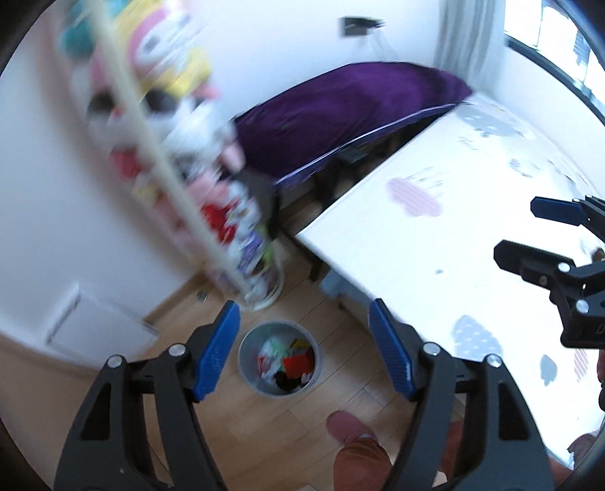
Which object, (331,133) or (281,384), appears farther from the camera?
(281,384)

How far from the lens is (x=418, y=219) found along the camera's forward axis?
50.1cm

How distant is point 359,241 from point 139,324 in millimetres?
958

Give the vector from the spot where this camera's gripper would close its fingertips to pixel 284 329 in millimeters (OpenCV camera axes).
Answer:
(-67, 268, 658)

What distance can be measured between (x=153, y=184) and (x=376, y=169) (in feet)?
1.795

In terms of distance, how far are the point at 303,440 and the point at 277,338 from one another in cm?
43.1

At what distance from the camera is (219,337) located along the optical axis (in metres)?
0.089

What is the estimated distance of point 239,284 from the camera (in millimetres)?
726

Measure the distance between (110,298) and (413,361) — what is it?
100.4 centimetres

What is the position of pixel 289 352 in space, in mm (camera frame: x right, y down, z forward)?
(-54, 401, 797)

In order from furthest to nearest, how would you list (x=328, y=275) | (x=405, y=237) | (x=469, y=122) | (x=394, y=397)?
(x=469, y=122)
(x=394, y=397)
(x=328, y=275)
(x=405, y=237)

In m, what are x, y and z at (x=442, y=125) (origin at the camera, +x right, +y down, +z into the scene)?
(0.565, -0.484, 0.727)

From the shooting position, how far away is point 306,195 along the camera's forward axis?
1167mm

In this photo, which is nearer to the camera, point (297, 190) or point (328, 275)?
point (328, 275)

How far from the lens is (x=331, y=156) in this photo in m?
0.584

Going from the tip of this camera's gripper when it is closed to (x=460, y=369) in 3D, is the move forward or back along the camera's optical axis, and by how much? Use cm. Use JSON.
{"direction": "back", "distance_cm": 6.8}

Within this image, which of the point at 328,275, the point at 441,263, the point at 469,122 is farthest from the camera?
the point at 469,122

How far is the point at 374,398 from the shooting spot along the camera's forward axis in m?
0.708

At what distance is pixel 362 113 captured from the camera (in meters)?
0.577

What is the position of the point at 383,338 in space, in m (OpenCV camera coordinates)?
(0.035, 0.041, 0.091)

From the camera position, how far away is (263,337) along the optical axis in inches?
29.70

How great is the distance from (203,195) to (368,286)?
0.369 metres

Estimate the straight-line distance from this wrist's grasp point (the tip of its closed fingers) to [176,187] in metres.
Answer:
0.354

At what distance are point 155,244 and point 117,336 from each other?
1.587ft

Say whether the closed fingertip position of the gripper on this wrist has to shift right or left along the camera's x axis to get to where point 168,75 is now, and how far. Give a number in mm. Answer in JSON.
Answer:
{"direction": "left", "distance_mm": 196}

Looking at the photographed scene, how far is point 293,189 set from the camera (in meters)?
1.074

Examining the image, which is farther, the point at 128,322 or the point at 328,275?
the point at 128,322
